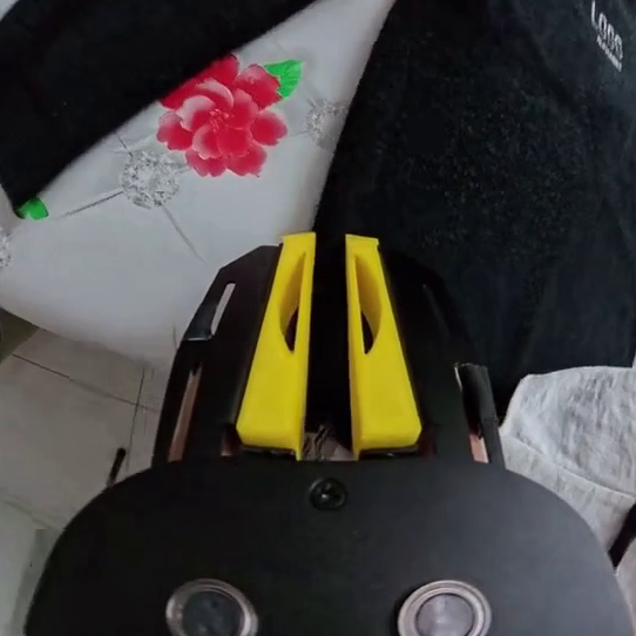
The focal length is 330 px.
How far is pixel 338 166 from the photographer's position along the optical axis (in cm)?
16.7

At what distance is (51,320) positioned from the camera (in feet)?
0.52

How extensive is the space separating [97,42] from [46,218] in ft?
0.31

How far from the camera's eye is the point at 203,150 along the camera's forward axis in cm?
14.7

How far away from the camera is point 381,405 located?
73 millimetres

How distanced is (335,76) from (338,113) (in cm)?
2.3

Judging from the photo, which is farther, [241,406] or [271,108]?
[271,108]

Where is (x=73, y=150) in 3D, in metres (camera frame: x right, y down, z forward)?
(-0.127, -0.076, 0.125)

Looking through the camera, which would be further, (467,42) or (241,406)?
(467,42)

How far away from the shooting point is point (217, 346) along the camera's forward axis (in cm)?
8.4

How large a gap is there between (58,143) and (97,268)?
6.8cm

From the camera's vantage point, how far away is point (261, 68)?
142mm

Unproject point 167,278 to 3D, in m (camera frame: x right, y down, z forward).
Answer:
(-0.078, -0.018, 0.160)

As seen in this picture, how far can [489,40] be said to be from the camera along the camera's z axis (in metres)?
0.15

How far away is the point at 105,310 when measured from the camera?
158 millimetres

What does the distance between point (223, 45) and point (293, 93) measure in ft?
0.16

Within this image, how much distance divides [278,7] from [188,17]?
2.07 inches

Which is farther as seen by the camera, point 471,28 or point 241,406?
point 471,28

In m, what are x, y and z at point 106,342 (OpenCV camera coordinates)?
(-0.120, 0.019, 0.169)

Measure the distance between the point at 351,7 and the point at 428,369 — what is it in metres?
0.21

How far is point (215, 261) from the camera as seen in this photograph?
163mm
